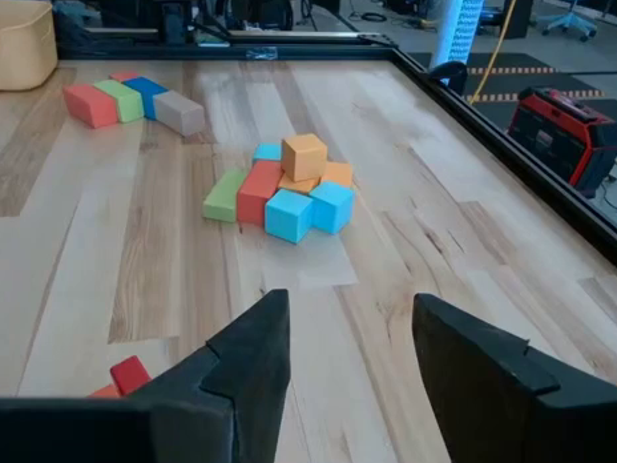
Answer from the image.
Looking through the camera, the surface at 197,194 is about 40.4 centimetres away.
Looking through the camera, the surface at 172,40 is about 69.2 centimetres away.
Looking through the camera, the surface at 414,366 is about 27.2 centimetres away.
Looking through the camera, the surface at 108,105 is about 48.8 centimetres away.
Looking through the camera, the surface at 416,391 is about 25.8 centimetres away.
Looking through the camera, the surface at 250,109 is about 56.4 centimetres away.
